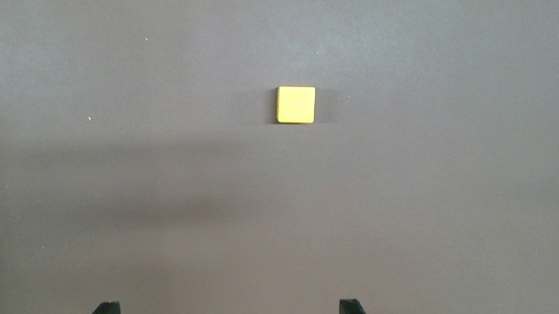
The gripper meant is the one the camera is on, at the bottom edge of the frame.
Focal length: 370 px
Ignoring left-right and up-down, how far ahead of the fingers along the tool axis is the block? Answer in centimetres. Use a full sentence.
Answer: The remaining forward travel before the fingers are even with the block is 39 centimetres.
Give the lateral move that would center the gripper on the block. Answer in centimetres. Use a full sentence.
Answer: To be in line with the block, the fingertips should slide 7 centimetres right.
